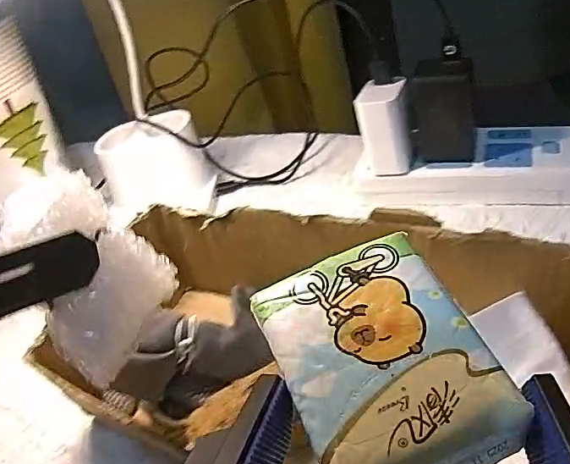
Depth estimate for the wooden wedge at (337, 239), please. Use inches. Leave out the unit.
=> wooden wedge not visible
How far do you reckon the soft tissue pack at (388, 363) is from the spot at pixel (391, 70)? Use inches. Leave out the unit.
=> 11.1
